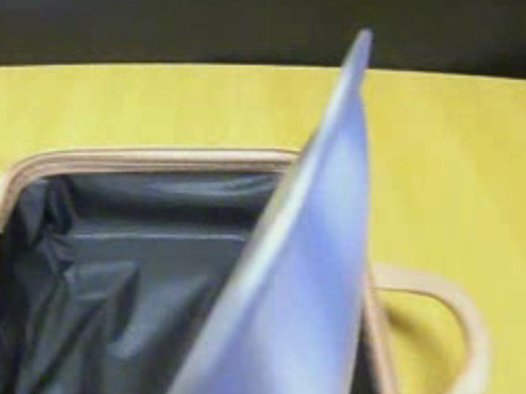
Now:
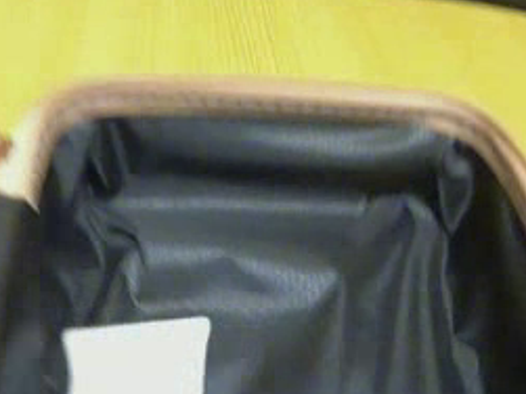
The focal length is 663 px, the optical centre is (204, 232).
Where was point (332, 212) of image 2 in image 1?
[216, 237]
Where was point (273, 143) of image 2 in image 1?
[171, 189]
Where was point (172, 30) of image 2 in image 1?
[134, 111]
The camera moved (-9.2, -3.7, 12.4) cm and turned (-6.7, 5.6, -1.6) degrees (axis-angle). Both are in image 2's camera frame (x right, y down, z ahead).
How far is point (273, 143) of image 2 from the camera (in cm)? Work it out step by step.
In image 1: (171, 189)
Lens distortion: too large to triangulate
Depth: about 29.3 cm
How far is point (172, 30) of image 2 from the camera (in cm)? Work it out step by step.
In image 1: (134, 111)
Lens distortion: too large to triangulate
Depth: about 42.3 cm
